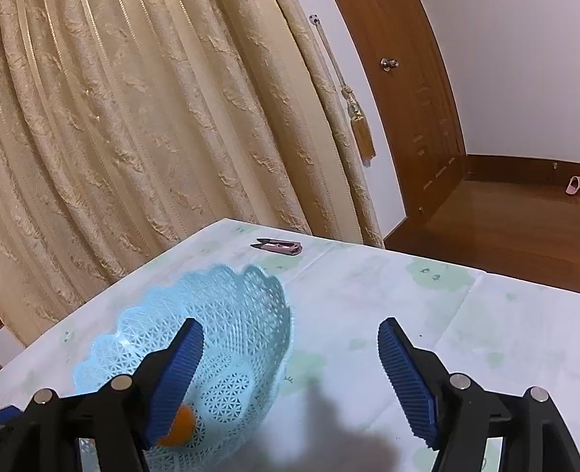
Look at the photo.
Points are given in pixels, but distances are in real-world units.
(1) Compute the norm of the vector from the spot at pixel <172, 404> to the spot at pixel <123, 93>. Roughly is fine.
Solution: about 810 millimetres
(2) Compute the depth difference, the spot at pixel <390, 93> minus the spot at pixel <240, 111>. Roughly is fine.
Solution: about 561 millimetres
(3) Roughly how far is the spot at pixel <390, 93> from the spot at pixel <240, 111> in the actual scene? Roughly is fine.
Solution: about 938 millimetres
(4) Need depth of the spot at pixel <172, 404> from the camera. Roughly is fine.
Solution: about 77 millimetres
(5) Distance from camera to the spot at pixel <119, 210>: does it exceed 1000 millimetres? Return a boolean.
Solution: false
